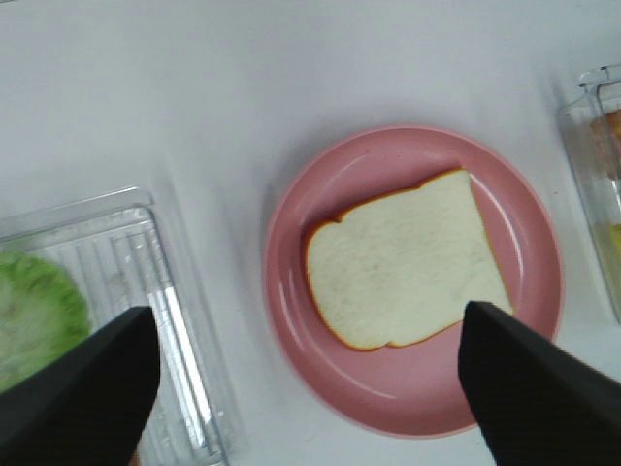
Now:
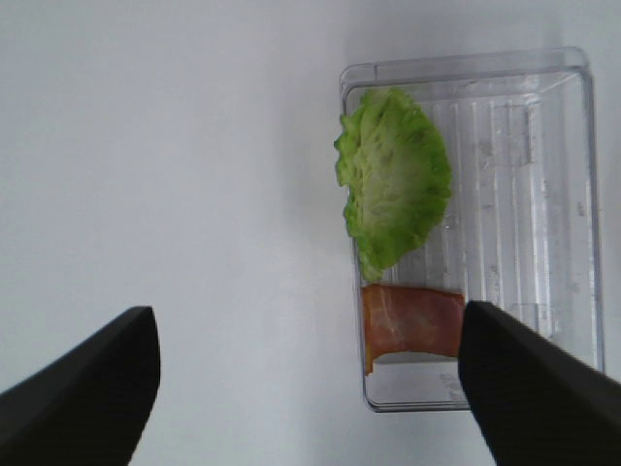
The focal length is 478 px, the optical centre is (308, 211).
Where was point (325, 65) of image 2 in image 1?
out of view
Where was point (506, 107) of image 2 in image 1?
[128, 237]
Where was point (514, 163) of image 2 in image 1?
[148, 285]
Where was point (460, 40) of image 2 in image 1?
[72, 186]
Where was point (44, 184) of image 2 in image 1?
out of view
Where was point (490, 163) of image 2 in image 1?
[125, 290]
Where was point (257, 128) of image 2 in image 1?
out of view
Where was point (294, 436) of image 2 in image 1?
out of view
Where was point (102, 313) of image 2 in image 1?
out of view
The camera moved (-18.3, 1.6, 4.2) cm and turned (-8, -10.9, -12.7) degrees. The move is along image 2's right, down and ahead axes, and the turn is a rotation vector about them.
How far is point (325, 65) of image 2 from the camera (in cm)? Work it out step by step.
Same point in image 1: out of view, so can't triangulate
Depth ≈ 31.5 cm
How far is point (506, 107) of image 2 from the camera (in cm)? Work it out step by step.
Same point in image 1: (128, 237)
Lens distortion: small
Without the rotation = (128, 237) rotated by (8, 10.9, 12.7) degrees = (231, 142)
Shift in x = 231 - 506 = -275 px
Pixels from centre = 231 - 308 = -77 px
Depth = (focal length * move right - pixels from centre * move ahead) / shift = (478 * (-18.3) - (-77) * 4.2) / (-275) = (-8747.4 - (-323.4)) / (-275) = -8424 / (-275) = 30.6 cm
